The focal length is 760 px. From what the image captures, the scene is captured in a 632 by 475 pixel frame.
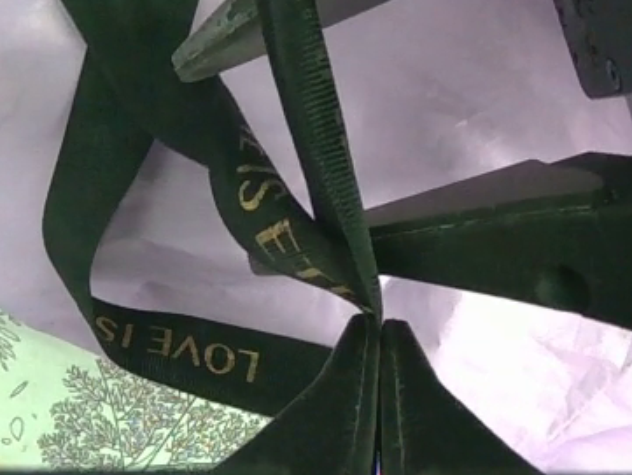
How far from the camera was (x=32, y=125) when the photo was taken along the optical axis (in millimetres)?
213

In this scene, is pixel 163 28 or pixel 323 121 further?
pixel 163 28

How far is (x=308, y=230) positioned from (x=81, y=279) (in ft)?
0.329

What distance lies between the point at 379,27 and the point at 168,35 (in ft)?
0.192

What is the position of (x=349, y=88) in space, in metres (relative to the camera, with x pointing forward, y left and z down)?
(0.223, -0.010, -0.044)

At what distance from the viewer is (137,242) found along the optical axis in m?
0.221

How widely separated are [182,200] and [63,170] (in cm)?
3.3

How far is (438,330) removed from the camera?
0.230 metres

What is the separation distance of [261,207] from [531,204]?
62 mm

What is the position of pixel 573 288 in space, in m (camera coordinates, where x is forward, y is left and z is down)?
(0.108, -0.038, 0.008)

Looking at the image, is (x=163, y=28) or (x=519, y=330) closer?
(x=163, y=28)

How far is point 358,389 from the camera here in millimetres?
103

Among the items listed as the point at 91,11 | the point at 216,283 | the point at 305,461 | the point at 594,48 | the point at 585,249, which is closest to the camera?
the point at 305,461

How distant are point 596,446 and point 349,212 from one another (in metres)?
0.162

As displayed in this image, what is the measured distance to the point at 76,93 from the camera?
0.212 metres

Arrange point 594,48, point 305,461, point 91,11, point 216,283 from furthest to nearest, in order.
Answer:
point 216,283
point 91,11
point 594,48
point 305,461

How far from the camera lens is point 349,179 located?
0.404 ft

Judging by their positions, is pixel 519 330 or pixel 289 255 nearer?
pixel 289 255

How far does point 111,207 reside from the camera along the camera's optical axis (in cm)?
21.5

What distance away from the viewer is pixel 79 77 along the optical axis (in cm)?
21.1

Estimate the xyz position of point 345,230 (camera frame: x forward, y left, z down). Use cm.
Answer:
(12.5, -0.5, -0.1)

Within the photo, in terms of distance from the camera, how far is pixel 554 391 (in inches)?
9.30

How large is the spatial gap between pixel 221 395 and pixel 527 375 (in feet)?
0.313
